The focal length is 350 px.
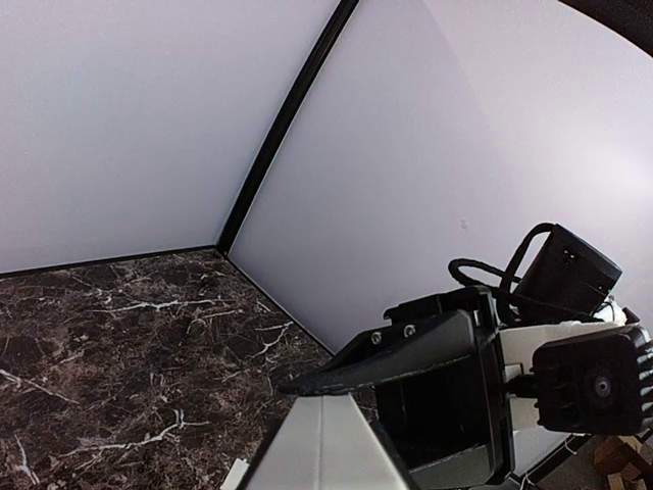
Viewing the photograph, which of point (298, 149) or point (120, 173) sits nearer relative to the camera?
point (120, 173)

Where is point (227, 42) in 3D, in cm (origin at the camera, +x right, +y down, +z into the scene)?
(-17.8, -39.9, 59.0)

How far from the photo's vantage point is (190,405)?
472 mm

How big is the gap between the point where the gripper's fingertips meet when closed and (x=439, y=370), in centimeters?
8.1

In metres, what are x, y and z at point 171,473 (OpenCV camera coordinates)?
(-0.036, 0.056, 0.069)

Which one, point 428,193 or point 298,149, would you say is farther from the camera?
point 298,149

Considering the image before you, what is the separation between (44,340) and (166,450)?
20.35 inches

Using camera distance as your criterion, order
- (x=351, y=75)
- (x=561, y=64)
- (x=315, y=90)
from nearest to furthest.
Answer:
1. (x=561, y=64)
2. (x=351, y=75)
3. (x=315, y=90)

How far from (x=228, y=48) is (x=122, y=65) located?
0.726 feet

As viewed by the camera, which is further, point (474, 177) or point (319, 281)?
point (319, 281)

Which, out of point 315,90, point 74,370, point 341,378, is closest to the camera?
point 341,378

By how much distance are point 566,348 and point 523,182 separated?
1.981 ft

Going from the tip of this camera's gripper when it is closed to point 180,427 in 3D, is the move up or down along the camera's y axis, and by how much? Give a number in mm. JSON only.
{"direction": "down", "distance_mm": 204}

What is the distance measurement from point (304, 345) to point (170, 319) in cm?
29.3

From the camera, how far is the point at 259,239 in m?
0.936

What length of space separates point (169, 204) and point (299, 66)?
0.454 metres

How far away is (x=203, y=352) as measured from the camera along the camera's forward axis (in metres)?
0.581

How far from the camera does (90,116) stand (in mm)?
468

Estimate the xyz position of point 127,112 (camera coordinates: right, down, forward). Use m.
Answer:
(-0.335, -0.234, 0.522)

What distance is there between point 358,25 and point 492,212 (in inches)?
21.30

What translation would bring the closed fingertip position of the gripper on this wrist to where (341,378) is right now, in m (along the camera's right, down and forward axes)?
(0.006, -0.009, 0.023)

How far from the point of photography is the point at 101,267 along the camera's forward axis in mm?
612

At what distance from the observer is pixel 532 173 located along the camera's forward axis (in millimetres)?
587

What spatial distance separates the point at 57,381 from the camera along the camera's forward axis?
0.370 m

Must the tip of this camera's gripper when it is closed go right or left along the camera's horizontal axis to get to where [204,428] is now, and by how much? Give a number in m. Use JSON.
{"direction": "left", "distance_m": 0.169}

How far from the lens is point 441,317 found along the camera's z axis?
139mm

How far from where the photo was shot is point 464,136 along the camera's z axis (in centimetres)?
64.8
